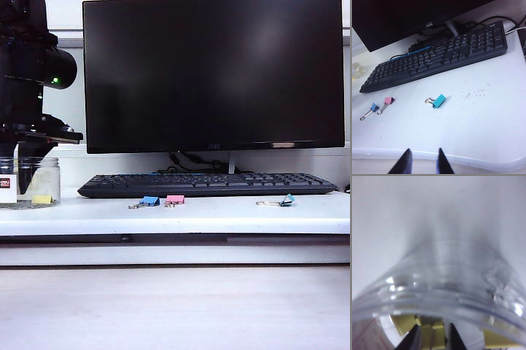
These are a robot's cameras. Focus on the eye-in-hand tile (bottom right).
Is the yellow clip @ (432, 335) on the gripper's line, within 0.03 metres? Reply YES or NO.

YES

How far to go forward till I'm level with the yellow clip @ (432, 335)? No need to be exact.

about 0.01 metres

